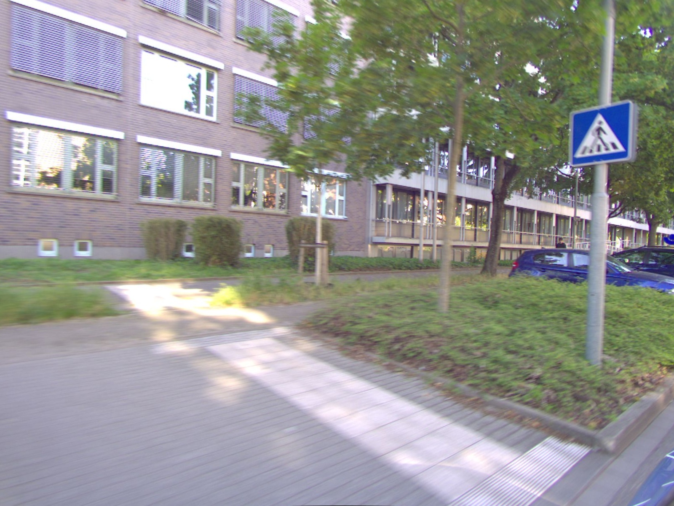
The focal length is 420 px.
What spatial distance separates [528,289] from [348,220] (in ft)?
51.4

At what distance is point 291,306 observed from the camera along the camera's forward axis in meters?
8.07

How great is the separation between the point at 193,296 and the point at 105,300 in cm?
204

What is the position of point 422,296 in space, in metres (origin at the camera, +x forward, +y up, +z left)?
(6.56, -0.66, -1.34)

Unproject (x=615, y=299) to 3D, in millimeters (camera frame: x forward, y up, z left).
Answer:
(6868, -736, -4618)

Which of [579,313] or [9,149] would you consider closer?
[579,313]

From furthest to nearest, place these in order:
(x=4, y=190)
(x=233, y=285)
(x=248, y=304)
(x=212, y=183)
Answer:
(x=212, y=183)
(x=4, y=190)
(x=233, y=285)
(x=248, y=304)

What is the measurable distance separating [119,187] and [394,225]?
15.4 m

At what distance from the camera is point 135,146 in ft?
51.5

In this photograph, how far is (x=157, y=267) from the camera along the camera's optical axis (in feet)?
38.5

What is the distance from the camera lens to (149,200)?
1625 centimetres

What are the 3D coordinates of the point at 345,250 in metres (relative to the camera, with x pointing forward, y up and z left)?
(22.68, 0.12, -0.48)

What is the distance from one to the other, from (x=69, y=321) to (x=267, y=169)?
14.4m

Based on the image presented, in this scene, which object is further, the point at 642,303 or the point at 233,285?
the point at 233,285

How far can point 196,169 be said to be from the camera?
57.4ft

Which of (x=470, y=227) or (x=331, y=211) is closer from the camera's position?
(x=331, y=211)

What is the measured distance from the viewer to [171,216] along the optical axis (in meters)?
16.6

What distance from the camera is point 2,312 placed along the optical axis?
19.1 ft

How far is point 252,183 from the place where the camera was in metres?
19.1

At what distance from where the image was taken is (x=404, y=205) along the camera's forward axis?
88.4 ft

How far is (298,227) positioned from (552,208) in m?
30.9

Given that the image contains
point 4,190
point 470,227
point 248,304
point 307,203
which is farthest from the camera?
point 470,227

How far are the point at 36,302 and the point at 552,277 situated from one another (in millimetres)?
10928
